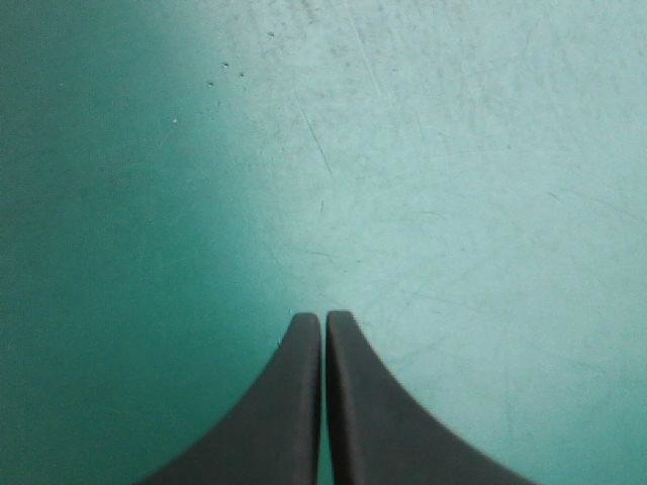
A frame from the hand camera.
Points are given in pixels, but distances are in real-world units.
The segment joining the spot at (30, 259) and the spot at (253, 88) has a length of 12.9 centimetres.
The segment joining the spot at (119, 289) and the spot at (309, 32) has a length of 15.5 centimetres.
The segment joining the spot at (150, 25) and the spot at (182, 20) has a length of 1.7 centimetres.
